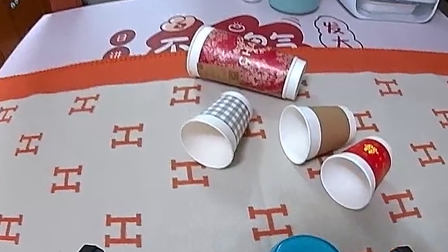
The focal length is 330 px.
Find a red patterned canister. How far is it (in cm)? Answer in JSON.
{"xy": [247, 62], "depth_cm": 47.1}
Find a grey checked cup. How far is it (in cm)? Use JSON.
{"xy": [218, 136], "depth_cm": 40.2}
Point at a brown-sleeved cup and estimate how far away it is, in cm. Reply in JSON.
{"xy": [316, 131], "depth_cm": 38.9}
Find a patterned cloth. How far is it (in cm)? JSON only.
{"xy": [136, 221], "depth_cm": 37.9}
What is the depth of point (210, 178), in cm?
41.9
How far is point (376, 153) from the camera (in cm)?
37.1
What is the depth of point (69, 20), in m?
0.70
